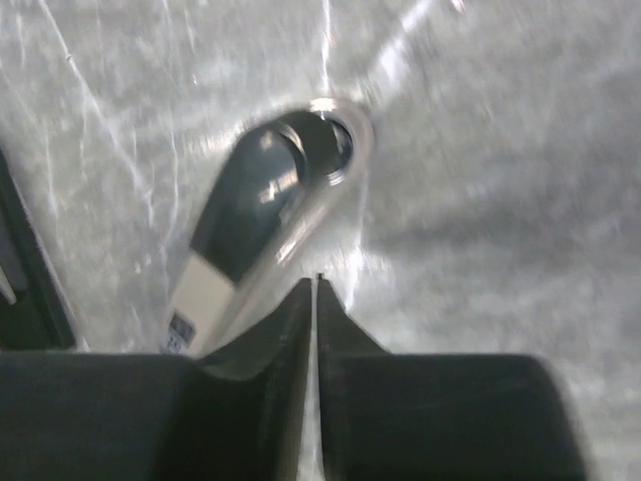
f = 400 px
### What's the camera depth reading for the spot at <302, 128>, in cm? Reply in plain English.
Roughly 12 cm.

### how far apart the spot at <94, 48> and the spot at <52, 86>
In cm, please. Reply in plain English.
My estimate is 4 cm.

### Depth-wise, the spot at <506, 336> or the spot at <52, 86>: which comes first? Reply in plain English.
the spot at <506, 336>

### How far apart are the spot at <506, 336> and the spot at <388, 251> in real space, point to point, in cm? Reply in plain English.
I'd say 7 cm.

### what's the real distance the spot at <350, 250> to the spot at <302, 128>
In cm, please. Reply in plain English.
Approximately 8 cm.

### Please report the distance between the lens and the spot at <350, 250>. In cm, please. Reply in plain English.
About 18 cm from the camera.

